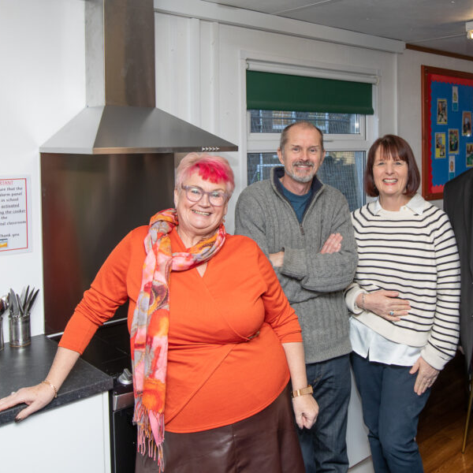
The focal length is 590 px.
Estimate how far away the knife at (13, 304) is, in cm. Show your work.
Edges: (10, 288), (14, 317)
True size across the line of sight: about 10.1 cm
Size in pixels = sqrt((14 - 10)^2 + (317 - 288)^2) = 29 px
Distance = focal length * true size / size in pixels = 590 * 10.1 / 29 = 205.5 cm
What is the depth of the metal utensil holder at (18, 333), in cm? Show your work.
Edges: (20, 316), (20, 347)
True size across the line of sight: about 10.9 cm
Size in pixels = 347 - 316 = 31 px
Distance = focal length * true size / size in pixels = 590 * 10.9 / 31 = 207.5 cm
